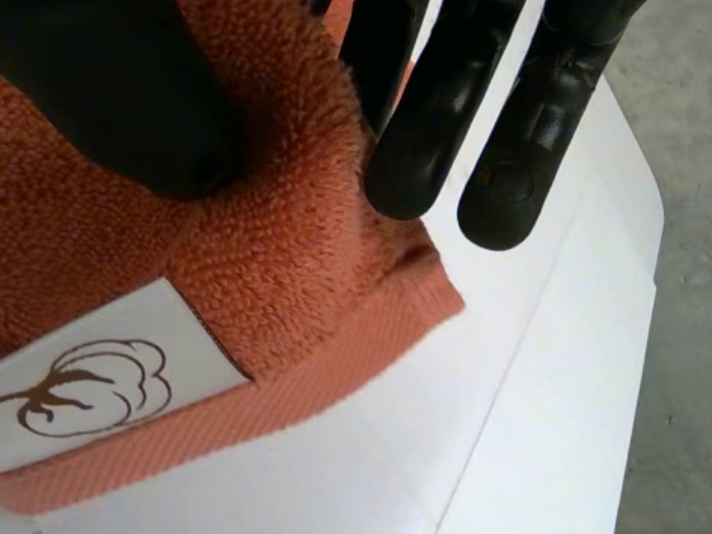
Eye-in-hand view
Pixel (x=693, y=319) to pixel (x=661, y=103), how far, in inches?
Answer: 10.6in
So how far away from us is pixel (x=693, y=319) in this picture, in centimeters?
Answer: 73.8cm
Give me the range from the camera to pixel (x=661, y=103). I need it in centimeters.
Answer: 62.6cm
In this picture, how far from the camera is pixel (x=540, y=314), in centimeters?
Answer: 36.0cm
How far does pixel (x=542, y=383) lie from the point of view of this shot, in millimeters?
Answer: 341mm
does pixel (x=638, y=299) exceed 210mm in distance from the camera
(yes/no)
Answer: yes
